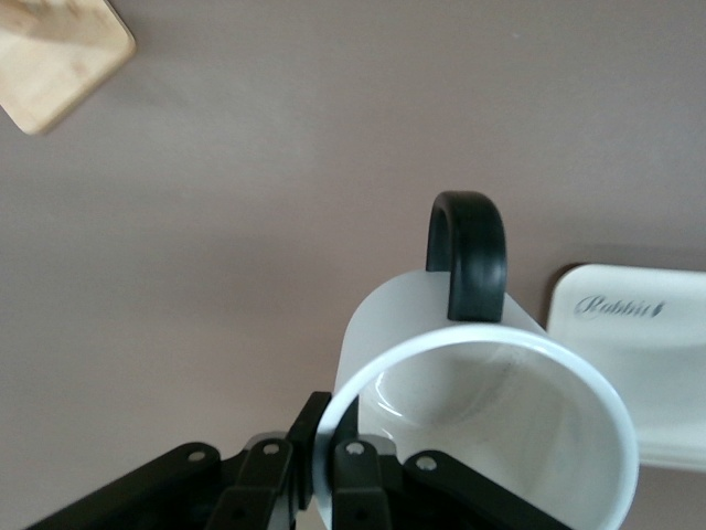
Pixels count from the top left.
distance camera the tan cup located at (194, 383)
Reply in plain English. I can't spot any tan cup.
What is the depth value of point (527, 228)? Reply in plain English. Maybe 440 millimeters.
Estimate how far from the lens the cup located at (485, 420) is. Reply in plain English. 197 millimeters, roughly.
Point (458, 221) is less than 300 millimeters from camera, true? yes
